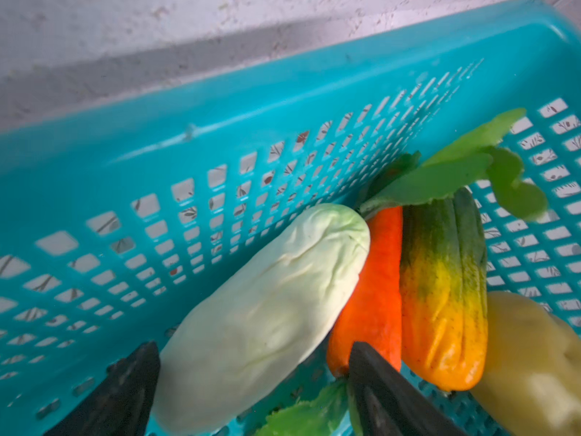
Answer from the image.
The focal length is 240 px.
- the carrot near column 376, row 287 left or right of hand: right
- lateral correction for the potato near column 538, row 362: right
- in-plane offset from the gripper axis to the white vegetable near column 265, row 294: right: 0.6 centimeters; up: 0.9 centimeters
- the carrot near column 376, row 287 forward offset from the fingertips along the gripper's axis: 4.2 centimeters
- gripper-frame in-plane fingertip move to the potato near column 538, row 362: right: 15.5 centimeters; down: 3.7 centimeters
